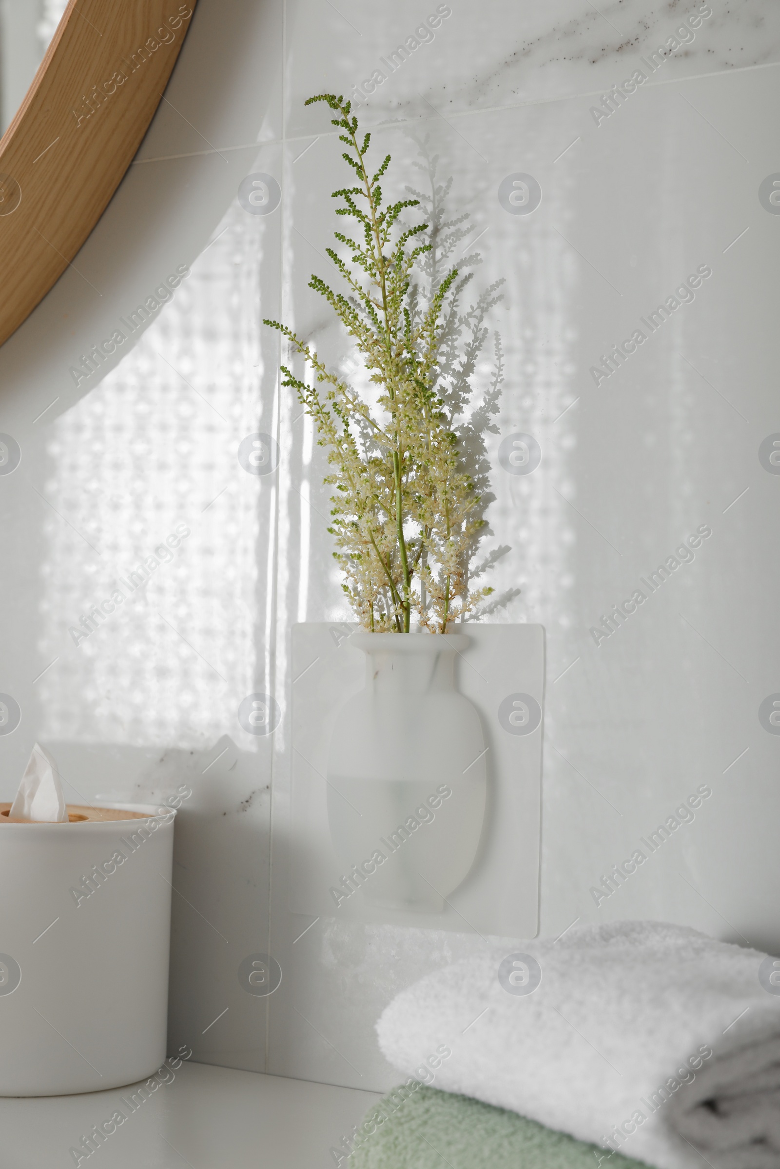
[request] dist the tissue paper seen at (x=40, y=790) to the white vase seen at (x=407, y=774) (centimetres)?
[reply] About 20.0 cm
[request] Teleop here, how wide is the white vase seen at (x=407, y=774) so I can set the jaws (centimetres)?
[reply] About 8.5 cm
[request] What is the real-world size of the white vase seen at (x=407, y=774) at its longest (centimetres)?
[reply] About 14.8 cm
